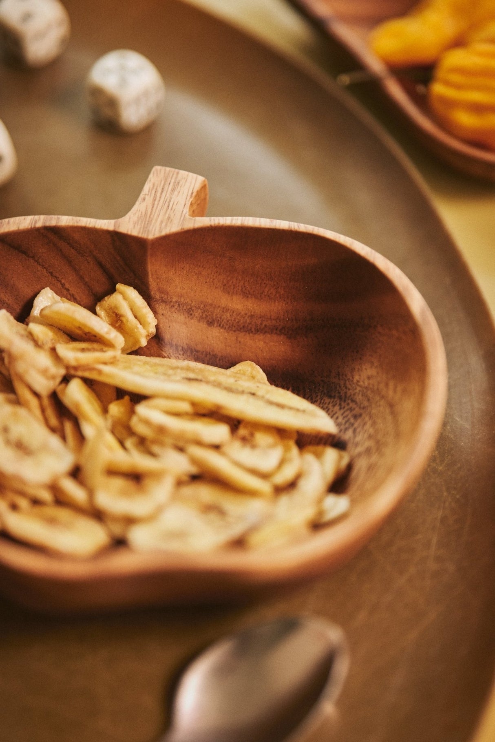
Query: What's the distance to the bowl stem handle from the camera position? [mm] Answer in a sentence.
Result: The depth is 187 millimeters.
